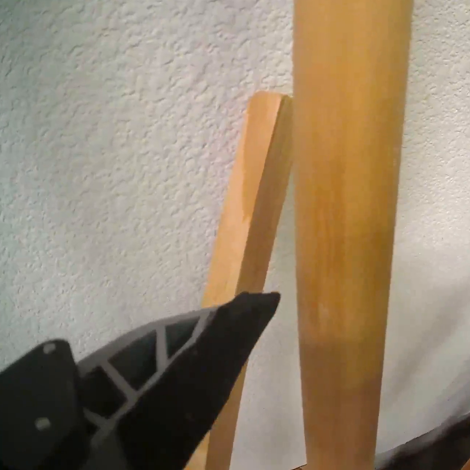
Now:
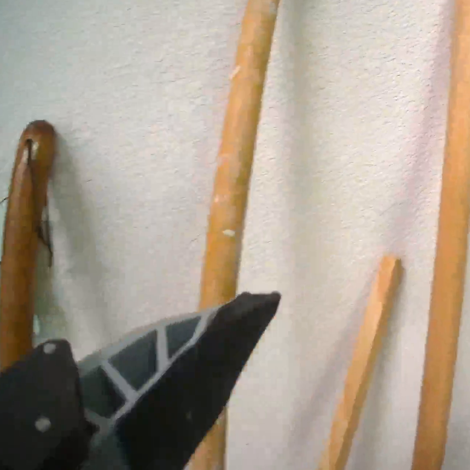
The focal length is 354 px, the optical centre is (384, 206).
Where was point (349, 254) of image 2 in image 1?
[162, 92]
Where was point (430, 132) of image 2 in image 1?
out of view
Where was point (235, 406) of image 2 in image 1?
hidden
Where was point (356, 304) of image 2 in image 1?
[213, 204]
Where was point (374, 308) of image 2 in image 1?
[233, 222]
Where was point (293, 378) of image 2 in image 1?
hidden
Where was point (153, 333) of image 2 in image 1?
on the gripper
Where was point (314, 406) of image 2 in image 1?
hidden
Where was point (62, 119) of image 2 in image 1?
out of view
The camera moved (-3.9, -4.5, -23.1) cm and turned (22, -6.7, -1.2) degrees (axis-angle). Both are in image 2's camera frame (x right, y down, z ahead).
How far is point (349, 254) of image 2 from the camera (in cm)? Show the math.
Same point in image 1: (162, 92)
Lens distortion: too large to triangulate
Depth by eye ≈ 39.3 cm
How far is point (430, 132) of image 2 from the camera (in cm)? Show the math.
Same point in image 1: out of view, so can't triangulate
Depth by eye ≈ 39.2 cm
